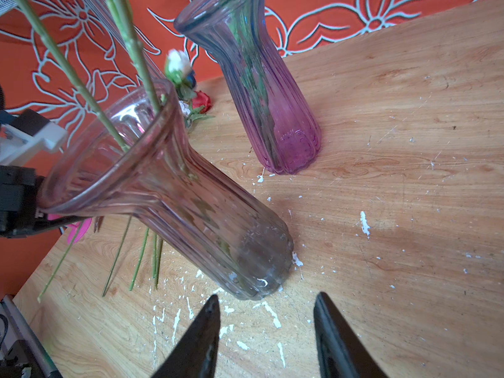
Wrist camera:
What's the approach-axis offset to the purple vase located at column 224, row 25 from the fingertips?
(1) 16 cm (2) 27 cm
Answer: 1
With respect to the gripper, is the purple vase located at column 224, row 25 located on the left or on the right?
(1) left (2) right
Answer: 1
